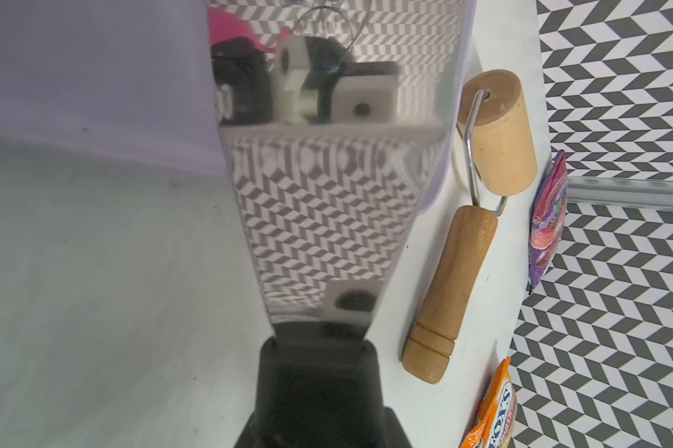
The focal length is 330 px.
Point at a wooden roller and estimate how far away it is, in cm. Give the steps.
Pixel: (434, 333)
Opposite edges: (418, 377), (480, 206)
Apparent size = sqrt((480 - 418)^2 + (377 - 206)^2) = 182 px
Actual size: about 12.2 cm
Distance = focal length * actual size / apparent size = 330 * 12.2 / 182 = 22.1 cm
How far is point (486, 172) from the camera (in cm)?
25.2
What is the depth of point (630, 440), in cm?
51.2
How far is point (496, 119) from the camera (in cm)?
20.7
